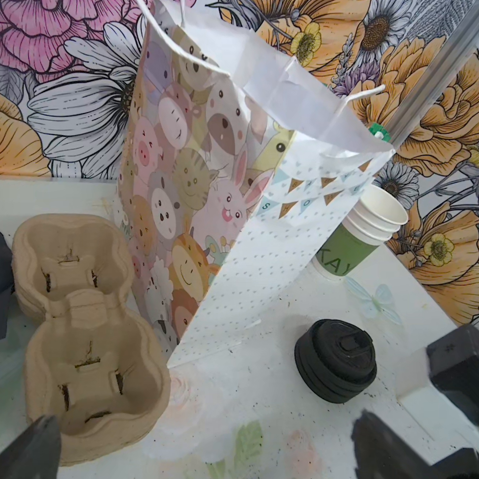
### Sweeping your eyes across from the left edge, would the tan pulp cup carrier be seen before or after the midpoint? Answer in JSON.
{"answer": "before"}

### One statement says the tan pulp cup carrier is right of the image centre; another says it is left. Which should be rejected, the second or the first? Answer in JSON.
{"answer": "the first"}

